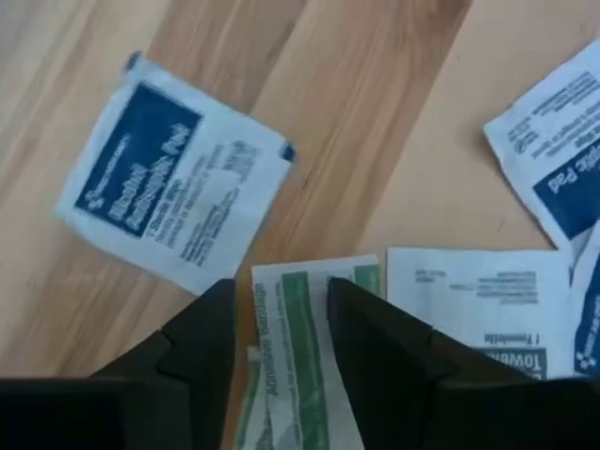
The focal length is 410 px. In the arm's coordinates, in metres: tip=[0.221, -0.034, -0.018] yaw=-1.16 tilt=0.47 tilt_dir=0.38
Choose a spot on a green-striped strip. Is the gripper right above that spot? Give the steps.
Green-striped strip: pixel (301, 328)
Spot straight below the gripper: (285, 299)
Offset right in the image ≈ 0.004 m
Offset up in the image ≈ -0.007 m
Image right, in the arm's axes = (cos(yaw), sin(yaw)) = (cos(-1.16), sin(-1.16)) = (0.399, -0.917)
Image up, in the arm's axes = (-sin(yaw), cos(yaw)) = (0.917, 0.399)
Move = offset right · image right + offset up · image up = 0.004 · (0.399, -0.917) + (-0.007) · (0.917, 0.399) = (-0.005, -0.006) m
New position = tip + move = (0.221, -0.034) + (-0.005, -0.006) = (0.216, -0.040) m
Length of the move = √((-0.005)² + (-0.006)²) = 0.008 m
Lined up (within 0.02 m)? 0.008 < 0.02, so yes
